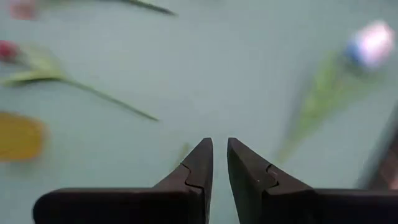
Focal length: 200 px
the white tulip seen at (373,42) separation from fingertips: 24.3 cm
